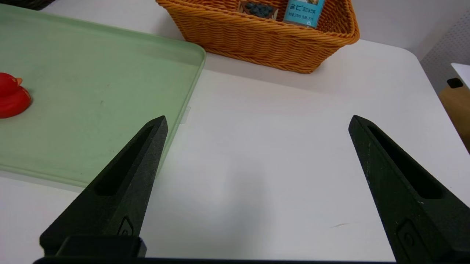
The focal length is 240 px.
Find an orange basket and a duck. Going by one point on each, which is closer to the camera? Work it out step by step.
Orange basket: pixel (256, 40), depth ~ 34.8 cm
Duck: pixel (13, 95), depth ~ 26.4 cm
Depths: 26.4 < 34.8
Closer: duck
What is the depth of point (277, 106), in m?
0.34
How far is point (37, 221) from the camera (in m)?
0.21
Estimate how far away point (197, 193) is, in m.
0.25
